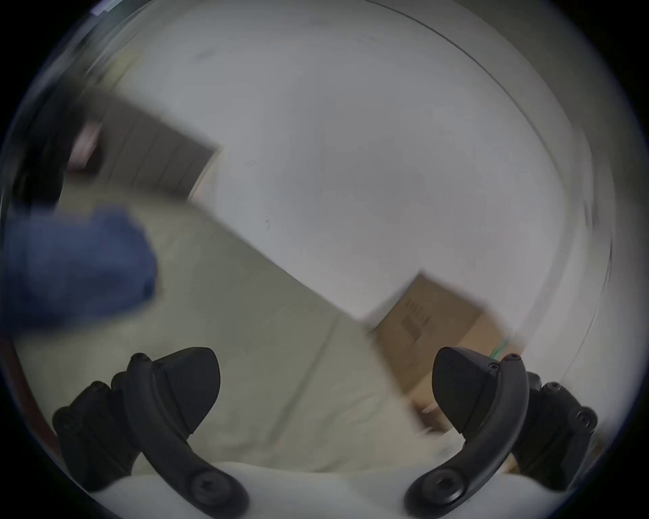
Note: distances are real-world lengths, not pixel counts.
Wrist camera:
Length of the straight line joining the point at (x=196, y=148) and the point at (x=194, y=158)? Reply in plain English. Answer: The estimated distance from the point at (x=194, y=158) to the point at (x=196, y=148) is 6.4 centimeters.
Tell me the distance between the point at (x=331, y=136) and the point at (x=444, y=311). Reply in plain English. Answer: distance from the point at (x=331, y=136) to the point at (x=444, y=311) is roughly 108.2 centimeters
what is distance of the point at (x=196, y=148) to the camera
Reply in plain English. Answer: The camera is separated from the point at (x=196, y=148) by 79.2 centimeters.
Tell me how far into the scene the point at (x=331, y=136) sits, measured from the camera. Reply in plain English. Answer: The depth of the point at (x=331, y=136) is 96.6 centimeters.
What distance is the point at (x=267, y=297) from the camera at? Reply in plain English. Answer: The point at (x=267, y=297) appears at a camera distance of 70.9 centimeters.
